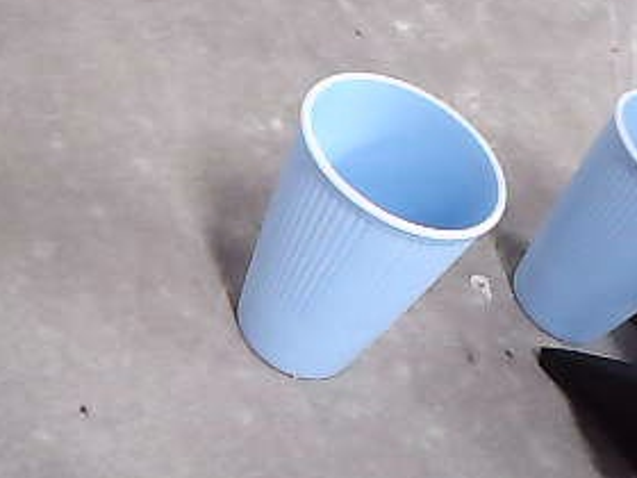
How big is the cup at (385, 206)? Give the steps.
Physical size ≈ 12.1 cm
Opposite edges: (329, 375), (424, 92)
Apparent size = √((424 − 329)² + (375 − 92)²) = 299 px
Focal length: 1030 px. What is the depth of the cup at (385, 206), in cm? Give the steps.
Distance = focal length × physical size / apparent size = 1030 × 12.1 / 299 = 41.7 cm
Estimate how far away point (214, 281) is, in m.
0.454
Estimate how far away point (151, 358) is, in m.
0.414
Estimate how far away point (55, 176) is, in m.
0.454
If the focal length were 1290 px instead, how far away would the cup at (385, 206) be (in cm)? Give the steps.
Distance = focal length × physical size / apparent size = 1290 × 12.1 / 299 = 52.2 cm
